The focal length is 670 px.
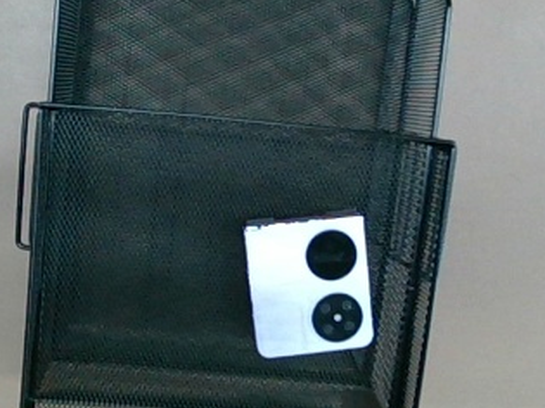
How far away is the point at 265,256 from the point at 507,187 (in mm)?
267

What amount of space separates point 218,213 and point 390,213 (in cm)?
13.7

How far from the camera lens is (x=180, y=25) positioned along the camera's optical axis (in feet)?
1.705

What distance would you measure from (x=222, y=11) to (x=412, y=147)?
0.185 meters

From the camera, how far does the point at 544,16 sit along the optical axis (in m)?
0.567

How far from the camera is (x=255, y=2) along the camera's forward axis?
526mm

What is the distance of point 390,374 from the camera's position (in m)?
0.474

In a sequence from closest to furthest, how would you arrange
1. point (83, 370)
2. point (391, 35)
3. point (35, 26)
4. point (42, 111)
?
1. point (42, 111)
2. point (83, 370)
3. point (35, 26)
4. point (391, 35)

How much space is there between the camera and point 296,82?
21.33 inches

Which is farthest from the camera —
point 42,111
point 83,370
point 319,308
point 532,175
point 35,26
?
point 532,175

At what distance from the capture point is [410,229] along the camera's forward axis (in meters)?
0.464

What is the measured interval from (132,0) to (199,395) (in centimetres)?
30.0

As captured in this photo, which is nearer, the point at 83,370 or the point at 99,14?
the point at 83,370

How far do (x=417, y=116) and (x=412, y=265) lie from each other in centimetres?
9.9

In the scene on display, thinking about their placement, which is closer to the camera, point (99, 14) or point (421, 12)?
point (421, 12)

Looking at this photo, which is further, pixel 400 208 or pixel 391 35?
pixel 391 35

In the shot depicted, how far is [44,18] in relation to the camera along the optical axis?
0.503m

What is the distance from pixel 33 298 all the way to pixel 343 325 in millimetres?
191

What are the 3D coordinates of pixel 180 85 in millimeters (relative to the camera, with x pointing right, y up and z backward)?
(-74, 95, -528)

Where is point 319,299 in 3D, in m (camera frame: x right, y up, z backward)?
(0.028, -0.059, -0.427)

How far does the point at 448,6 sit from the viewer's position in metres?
0.427

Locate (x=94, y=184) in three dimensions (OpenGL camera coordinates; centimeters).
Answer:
(-14.4, 1.6, -53.0)

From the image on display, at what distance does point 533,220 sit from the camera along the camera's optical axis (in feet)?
1.959
